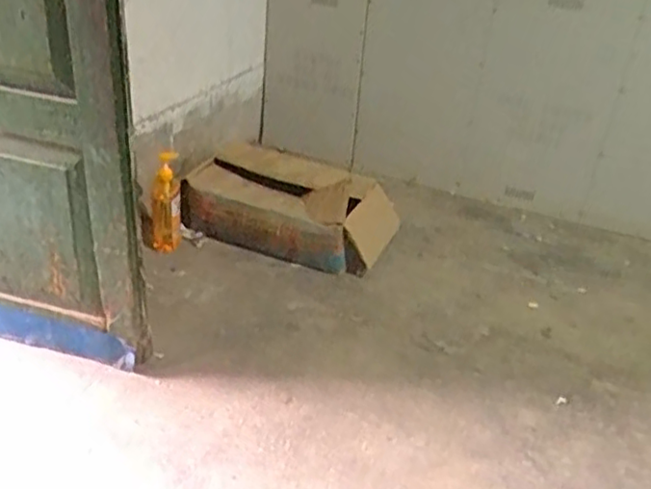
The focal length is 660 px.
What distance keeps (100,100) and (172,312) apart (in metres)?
0.637

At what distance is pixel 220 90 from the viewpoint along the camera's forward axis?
6.753 ft

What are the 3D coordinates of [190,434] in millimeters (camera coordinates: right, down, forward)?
(-248, 349, 1205)

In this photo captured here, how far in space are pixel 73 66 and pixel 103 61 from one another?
0.059 m

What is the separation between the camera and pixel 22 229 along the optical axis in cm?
122.6

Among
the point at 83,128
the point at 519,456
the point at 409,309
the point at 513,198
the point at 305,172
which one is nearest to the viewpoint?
the point at 83,128

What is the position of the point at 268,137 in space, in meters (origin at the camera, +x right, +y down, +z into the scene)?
(-0.199, -0.373, 2.283)

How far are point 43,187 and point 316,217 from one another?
2.386 feet

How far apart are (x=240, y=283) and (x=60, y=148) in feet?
2.154

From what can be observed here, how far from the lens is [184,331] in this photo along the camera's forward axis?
148.9 cm

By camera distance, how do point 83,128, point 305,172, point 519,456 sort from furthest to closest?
point 305,172, point 519,456, point 83,128

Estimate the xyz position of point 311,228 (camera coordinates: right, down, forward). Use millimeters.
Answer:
(-36, -41, 1710)

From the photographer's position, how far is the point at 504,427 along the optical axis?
4.315 feet

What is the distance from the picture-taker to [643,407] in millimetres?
1371

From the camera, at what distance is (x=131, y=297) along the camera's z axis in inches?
48.82

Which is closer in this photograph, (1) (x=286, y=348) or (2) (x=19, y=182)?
(2) (x=19, y=182)

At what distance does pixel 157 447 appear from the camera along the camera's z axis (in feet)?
3.912

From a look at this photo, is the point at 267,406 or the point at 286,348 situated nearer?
the point at 267,406

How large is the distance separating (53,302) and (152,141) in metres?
0.516

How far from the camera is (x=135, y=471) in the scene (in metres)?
1.187

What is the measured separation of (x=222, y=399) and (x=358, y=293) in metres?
0.471

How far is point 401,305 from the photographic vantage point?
1622 millimetres

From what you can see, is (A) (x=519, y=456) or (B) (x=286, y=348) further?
(B) (x=286, y=348)
